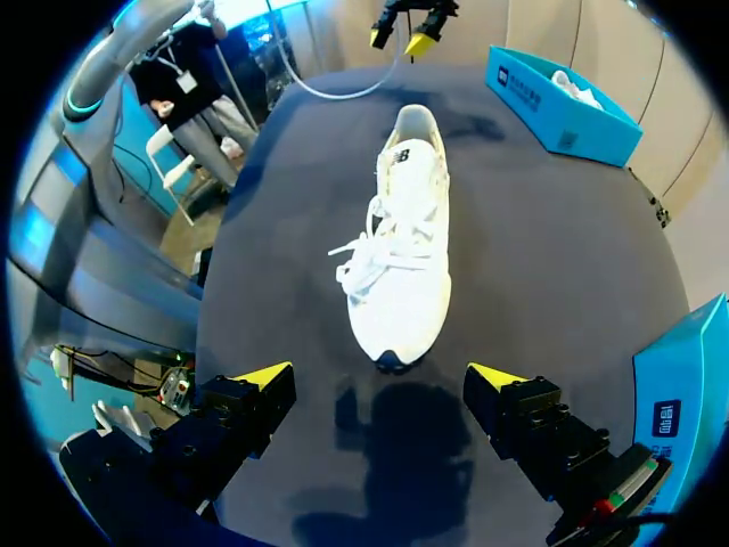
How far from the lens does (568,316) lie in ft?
0.762

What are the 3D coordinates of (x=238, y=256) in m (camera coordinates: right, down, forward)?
(-0.219, -0.036, 0.322)

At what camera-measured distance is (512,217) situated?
29.6 centimetres

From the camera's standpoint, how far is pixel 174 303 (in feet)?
1.503

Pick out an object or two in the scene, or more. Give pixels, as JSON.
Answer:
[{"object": "sneaker", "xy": [401, 239]}]

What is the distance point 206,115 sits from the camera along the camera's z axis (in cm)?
81.1

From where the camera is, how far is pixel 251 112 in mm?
1552

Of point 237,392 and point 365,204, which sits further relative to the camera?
point 365,204

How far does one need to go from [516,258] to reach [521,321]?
0.083m

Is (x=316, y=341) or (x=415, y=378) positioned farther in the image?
(x=316, y=341)

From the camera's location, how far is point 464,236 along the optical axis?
0.955 feet

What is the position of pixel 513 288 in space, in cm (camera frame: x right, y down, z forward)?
(15.8, 1.0, 25.7)

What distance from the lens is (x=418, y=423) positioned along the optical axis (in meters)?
0.214

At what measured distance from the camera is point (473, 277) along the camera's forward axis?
26.9cm

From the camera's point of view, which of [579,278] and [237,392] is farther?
[579,278]

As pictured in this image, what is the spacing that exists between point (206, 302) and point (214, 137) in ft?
4.470

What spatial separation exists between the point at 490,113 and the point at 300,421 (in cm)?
66.7

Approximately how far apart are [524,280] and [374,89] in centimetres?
60.6
